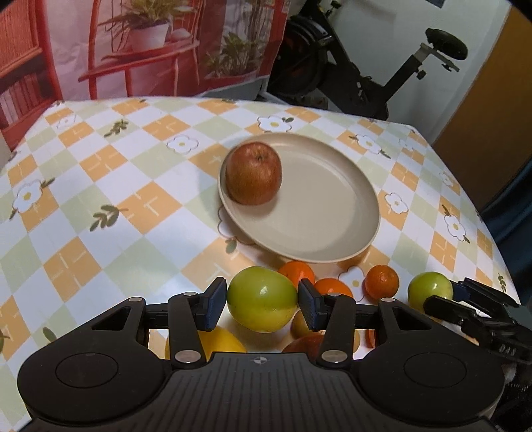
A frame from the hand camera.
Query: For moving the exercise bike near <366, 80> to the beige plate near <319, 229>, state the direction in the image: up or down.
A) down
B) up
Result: A
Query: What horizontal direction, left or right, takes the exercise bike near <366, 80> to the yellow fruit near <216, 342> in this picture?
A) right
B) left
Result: B
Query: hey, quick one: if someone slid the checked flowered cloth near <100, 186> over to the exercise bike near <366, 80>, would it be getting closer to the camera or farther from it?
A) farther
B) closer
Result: A
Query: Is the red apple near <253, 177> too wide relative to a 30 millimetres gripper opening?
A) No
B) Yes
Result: B
